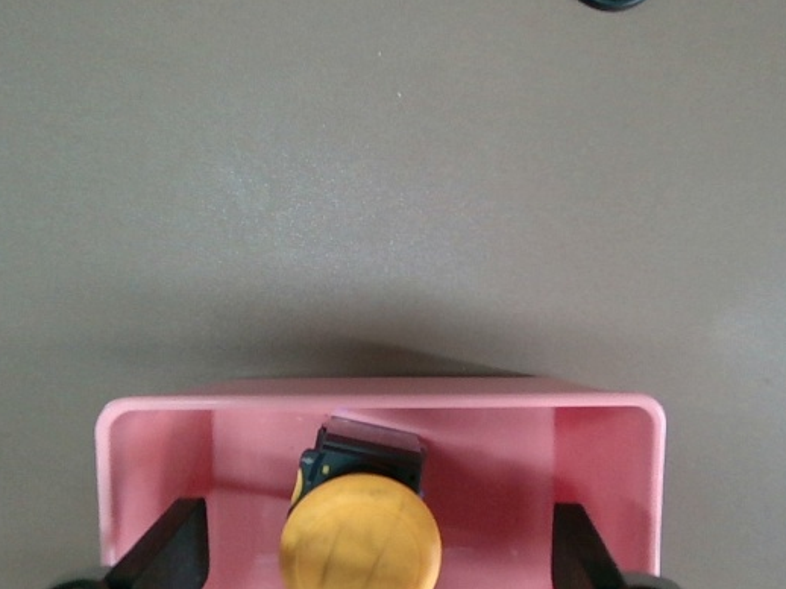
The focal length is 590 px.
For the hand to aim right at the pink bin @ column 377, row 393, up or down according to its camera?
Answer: Up.
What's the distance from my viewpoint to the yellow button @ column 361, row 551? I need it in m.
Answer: 0.138 meters.
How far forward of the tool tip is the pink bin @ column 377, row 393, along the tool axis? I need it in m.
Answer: 0.011 meters.
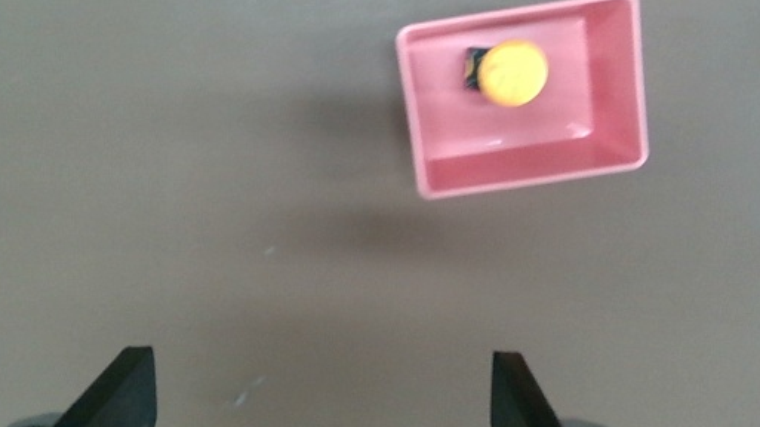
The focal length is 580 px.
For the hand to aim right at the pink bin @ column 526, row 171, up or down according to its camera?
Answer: Up.
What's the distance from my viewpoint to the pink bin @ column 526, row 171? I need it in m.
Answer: 0.384 meters.
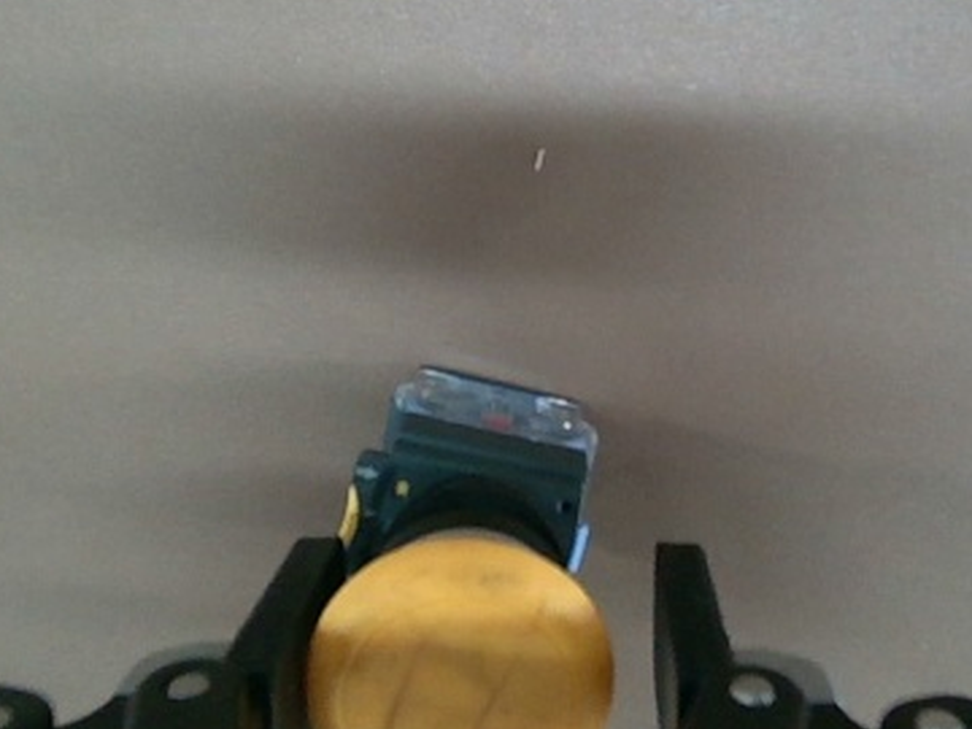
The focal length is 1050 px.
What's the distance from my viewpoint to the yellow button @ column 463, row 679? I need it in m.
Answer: 0.127 meters.
